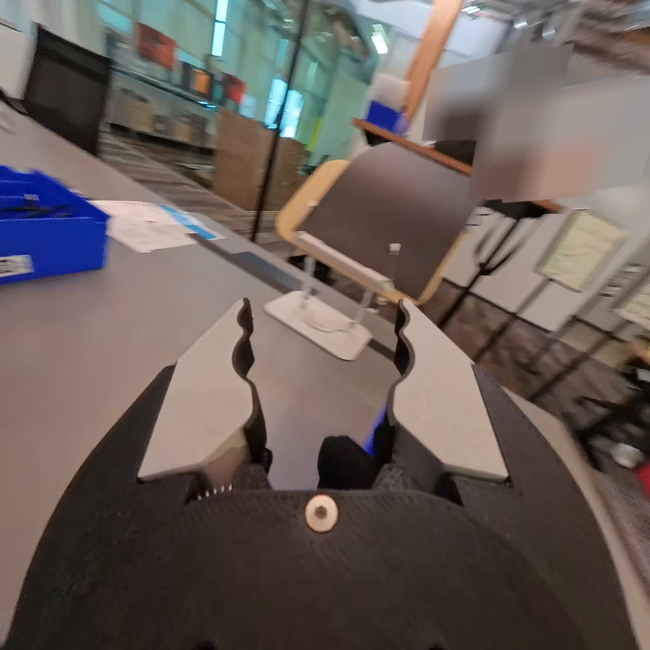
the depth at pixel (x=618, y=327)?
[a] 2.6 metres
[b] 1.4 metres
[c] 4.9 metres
[b] 1.4 metres
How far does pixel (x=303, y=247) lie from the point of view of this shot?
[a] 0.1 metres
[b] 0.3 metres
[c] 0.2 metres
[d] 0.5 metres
[d] 0.5 metres
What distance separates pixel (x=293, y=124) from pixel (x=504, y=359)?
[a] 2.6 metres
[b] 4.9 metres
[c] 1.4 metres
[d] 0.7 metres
[b] 4.9 metres
